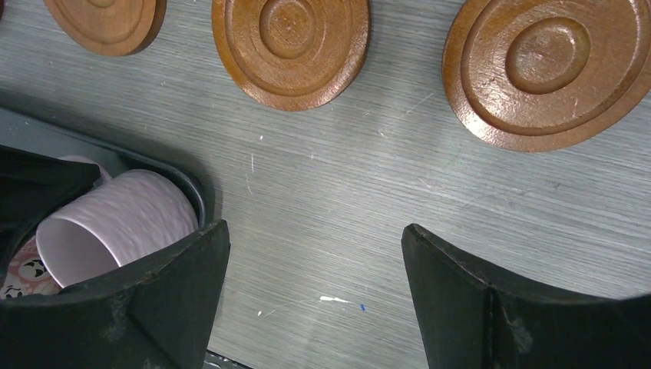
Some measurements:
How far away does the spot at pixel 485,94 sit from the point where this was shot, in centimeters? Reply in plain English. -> From the lens, the spot at pixel 485,94 is about 20.1 centimeters away.
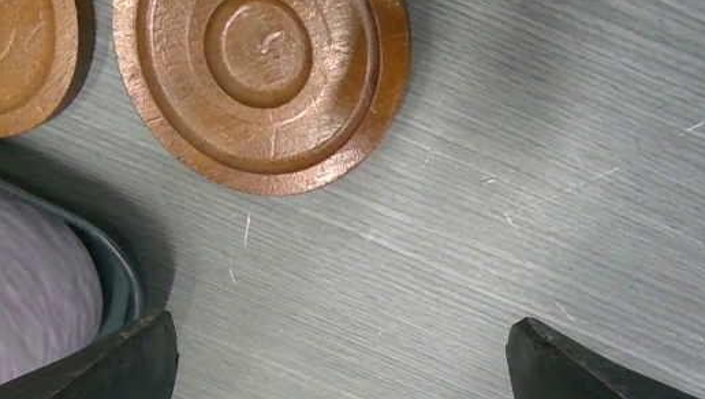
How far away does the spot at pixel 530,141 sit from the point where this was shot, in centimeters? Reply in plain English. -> From the lens, the spot at pixel 530,141 is about 21.9 centimeters away.
